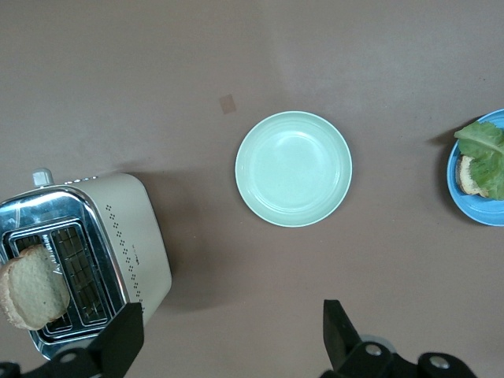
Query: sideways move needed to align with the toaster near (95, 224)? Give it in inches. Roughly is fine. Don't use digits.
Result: eight inches to the left
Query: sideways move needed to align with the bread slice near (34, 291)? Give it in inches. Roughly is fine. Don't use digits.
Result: eleven inches to the left
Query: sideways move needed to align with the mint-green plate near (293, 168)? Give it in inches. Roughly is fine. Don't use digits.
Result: three inches to the right
